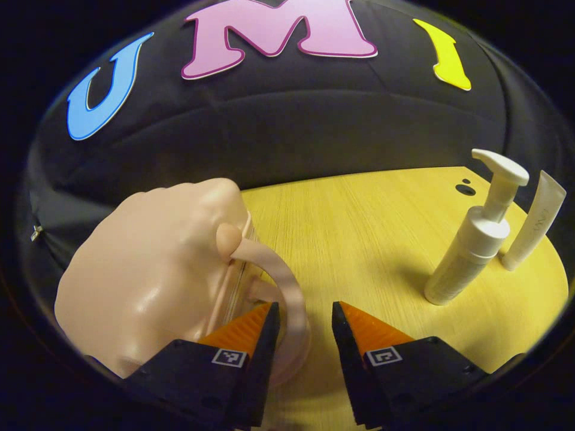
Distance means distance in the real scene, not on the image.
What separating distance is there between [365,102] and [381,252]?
32.7 cm

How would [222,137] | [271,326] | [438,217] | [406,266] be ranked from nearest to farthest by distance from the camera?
[271,326], [406,266], [438,217], [222,137]

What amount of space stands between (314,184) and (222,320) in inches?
13.94

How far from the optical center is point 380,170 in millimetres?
419

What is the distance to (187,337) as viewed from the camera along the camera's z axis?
0.310ft

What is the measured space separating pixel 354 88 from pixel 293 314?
41.4cm

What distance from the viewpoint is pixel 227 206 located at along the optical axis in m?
0.179

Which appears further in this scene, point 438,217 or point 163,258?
point 438,217

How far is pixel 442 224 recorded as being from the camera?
0.831 feet

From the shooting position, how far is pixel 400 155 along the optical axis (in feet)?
1.267

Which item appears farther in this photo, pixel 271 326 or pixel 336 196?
pixel 336 196

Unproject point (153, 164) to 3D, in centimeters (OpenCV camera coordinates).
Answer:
(-32.4, -13.8, 36.4)

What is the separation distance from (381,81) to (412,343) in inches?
17.92

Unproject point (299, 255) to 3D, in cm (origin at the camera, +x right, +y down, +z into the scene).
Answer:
(1.6, 6.4, 26.7)

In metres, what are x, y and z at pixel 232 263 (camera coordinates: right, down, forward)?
(-0.050, 0.048, 0.163)

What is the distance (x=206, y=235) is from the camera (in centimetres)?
14.2

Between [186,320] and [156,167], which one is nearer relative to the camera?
[186,320]

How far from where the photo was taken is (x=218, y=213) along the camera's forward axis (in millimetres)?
164

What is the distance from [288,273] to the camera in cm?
12.9

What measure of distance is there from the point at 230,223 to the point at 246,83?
11.79 inches

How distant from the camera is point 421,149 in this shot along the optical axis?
36.9 cm

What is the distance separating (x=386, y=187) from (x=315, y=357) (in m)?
0.374

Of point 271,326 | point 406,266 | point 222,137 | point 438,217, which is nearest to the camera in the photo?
point 271,326
